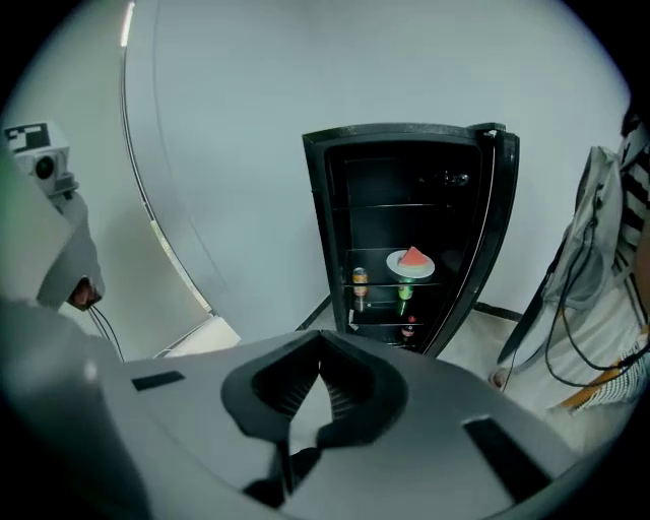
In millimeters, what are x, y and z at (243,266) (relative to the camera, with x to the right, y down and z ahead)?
(-359, 37, 625)

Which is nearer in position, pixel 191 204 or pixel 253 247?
pixel 191 204

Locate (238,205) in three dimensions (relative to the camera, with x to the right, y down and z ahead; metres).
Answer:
(-0.349, -0.211, 0.550)

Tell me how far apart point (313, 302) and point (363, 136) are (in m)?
0.965

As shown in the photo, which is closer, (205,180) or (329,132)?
(329,132)

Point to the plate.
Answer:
(394, 264)

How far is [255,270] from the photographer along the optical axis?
2.214 ft

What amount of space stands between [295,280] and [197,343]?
0.656 metres

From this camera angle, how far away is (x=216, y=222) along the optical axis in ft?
1.664

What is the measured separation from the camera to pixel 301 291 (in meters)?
0.921

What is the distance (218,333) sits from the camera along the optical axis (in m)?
0.672

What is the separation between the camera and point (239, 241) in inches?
23.18

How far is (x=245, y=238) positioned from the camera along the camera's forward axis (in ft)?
1.988

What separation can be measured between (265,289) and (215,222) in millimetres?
391

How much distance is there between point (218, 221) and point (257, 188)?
0.211 m

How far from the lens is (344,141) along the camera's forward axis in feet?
0.778

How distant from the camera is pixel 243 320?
670 mm

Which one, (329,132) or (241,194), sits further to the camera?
(241,194)
